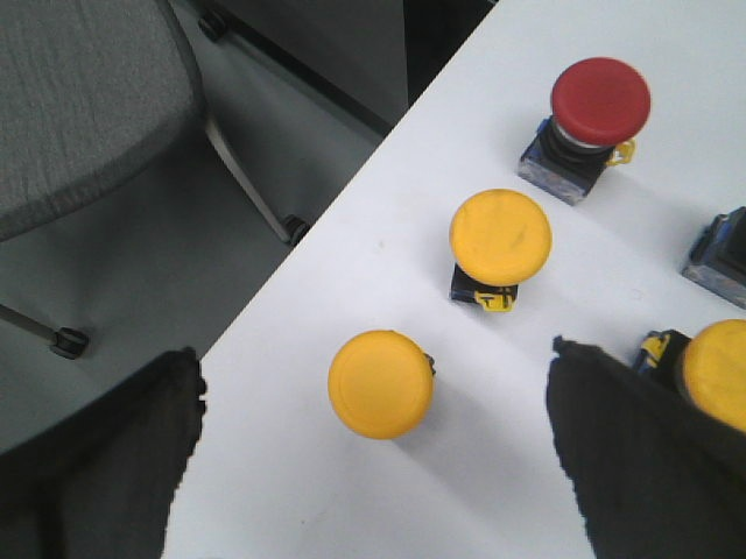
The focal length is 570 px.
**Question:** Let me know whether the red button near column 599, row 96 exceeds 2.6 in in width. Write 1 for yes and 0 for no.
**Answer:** 0

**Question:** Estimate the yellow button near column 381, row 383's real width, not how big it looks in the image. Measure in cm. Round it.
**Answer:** roughly 4 cm

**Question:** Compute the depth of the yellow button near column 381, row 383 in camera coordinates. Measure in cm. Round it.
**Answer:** roughly 20 cm

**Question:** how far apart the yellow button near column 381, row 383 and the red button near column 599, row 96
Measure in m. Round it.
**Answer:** roughly 0.14 m

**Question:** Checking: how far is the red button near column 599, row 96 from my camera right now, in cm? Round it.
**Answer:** roughly 23 cm

